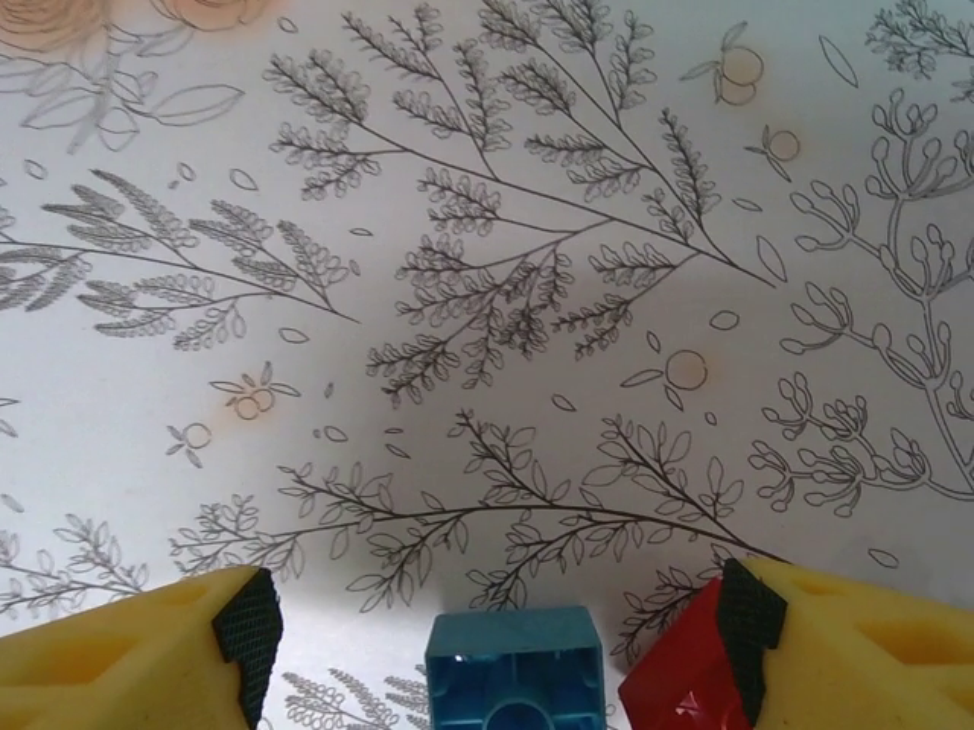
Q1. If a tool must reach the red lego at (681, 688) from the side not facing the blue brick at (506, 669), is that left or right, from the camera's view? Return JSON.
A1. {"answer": "right"}

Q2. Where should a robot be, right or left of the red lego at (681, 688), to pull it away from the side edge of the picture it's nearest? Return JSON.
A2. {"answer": "left"}

